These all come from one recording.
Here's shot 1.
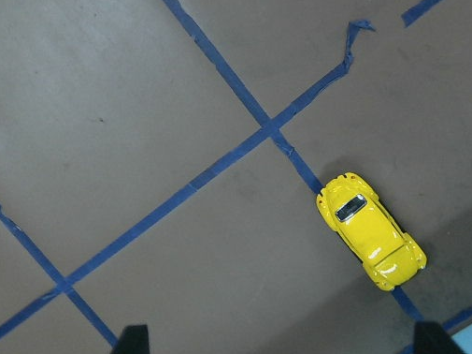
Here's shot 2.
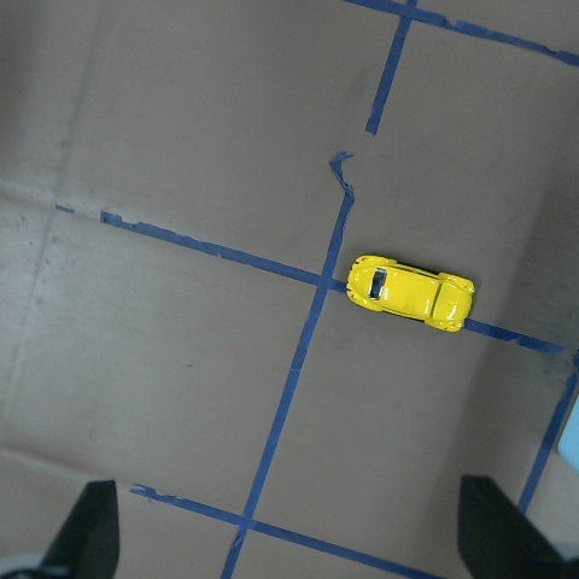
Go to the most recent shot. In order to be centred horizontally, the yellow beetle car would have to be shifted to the left.
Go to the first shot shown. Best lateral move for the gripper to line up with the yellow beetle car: right.
